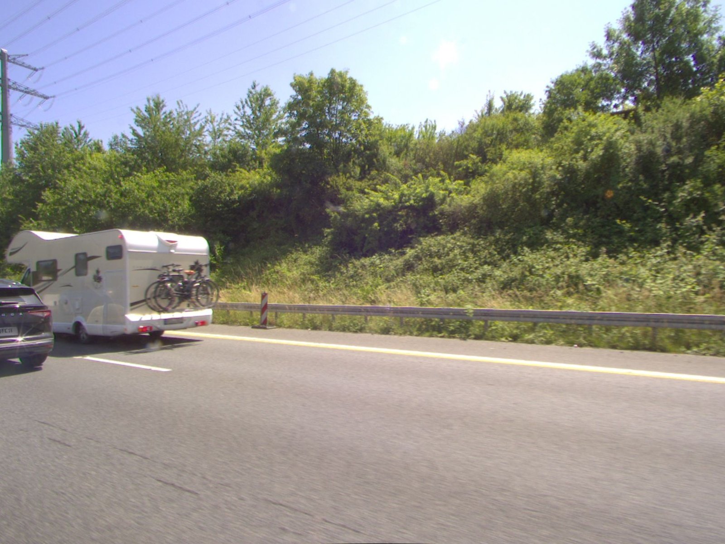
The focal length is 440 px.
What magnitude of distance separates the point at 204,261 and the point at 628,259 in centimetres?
1252

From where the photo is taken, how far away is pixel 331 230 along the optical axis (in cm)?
2148

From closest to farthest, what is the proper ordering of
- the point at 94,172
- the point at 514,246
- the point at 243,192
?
the point at 514,246 < the point at 243,192 < the point at 94,172

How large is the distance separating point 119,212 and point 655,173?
90.0 ft

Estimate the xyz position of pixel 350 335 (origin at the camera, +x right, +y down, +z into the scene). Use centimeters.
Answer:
(-36, 179, 1302)

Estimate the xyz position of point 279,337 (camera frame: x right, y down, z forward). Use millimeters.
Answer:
(-2313, 1776, 12519)

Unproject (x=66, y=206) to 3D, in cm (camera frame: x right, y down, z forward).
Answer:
(-1960, -419, 3028)

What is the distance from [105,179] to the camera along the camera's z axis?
103 ft

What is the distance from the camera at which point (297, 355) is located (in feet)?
31.2

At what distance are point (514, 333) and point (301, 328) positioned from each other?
7141 mm

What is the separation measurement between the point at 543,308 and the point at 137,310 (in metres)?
10.2

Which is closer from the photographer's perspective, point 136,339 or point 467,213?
point 136,339

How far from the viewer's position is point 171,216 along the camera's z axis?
1055 inches

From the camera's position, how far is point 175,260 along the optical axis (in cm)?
1104

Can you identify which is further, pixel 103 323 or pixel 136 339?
pixel 136 339

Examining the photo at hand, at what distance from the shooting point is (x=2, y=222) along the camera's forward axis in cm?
4802

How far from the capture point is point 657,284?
11.8 m

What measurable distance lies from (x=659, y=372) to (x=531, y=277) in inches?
287

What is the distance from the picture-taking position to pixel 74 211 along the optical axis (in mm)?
29727

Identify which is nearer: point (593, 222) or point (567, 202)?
point (593, 222)

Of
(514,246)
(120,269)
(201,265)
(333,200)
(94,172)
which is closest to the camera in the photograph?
(120,269)

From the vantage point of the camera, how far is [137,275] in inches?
405

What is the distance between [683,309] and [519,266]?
5656 millimetres
